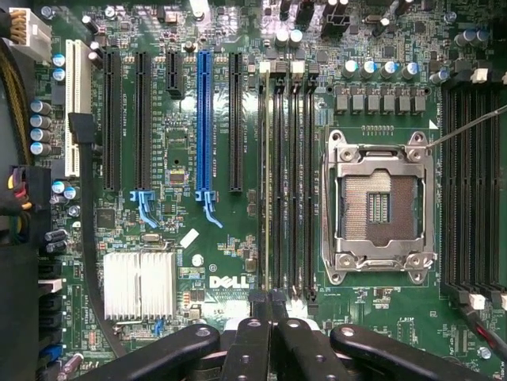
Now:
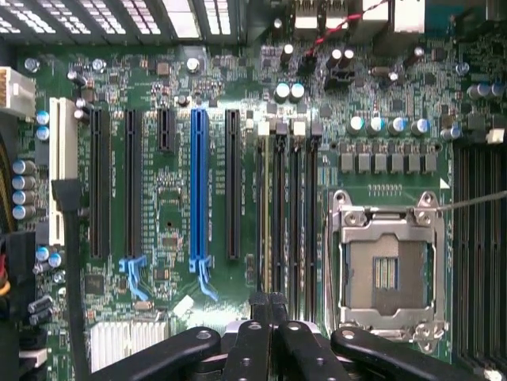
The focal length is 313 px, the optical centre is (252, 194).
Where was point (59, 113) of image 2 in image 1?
[75, 55]
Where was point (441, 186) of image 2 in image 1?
[430, 127]
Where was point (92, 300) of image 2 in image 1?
[104, 233]
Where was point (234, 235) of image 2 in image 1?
[237, 170]
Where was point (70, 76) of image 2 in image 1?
[84, 21]
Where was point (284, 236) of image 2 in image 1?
[284, 173]
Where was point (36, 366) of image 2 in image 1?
[52, 291]
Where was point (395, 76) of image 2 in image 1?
[387, 22]
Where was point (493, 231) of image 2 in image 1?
[478, 169]
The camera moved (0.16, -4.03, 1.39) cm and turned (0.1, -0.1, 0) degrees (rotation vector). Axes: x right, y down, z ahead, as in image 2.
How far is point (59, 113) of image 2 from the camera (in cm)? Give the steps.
Same point in image 1: (75, 55)
Lens distortion: small
Without the rotation = (75, 55) rotated by (-0.1, 0.1, 0) degrees = (76, 56)
Parallax in y = 56 - 113 = -57 px
Pixels from centre = 56 - 194 = -138 px
Depth = (focal length * move down - pixels from centre * move ahead) / parallax = (313 * (-4.03) - (-138) * 1.39) / (-57) = (-1261.39 - (-191.82)) / (-57) = -1069.57 / (-57) = 18.8 cm
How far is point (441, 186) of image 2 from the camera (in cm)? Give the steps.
Same point in image 1: (430, 127)
Lens distortion: small
Without the rotation = (430, 127) rotated by (-0.1, 0.1, 0) degrees = (431, 128)
Parallax in y = 128 - 186 = -58 px
Pixels from centre = 128 - 194 = -66 px
Depth = (focal length * move down - pixels from centre * move ahead) / parallax = (313 * (-4.03) - (-66) * 1.39) / (-58) = (-1261.39 - (-91.74)) / (-58) = -1169.65 / (-58) = 20.2 cm
